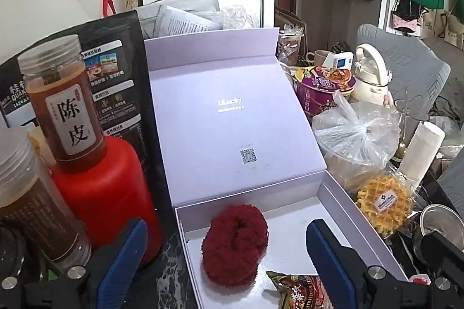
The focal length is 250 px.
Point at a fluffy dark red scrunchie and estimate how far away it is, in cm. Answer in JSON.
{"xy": [235, 243], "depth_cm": 27.5}
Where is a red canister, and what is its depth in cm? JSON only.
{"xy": [106, 194], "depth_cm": 21.2}
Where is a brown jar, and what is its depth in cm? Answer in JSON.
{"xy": [54, 73], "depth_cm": 15.8}
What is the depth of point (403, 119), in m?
0.41
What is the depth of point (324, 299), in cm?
21.5
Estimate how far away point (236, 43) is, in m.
0.39
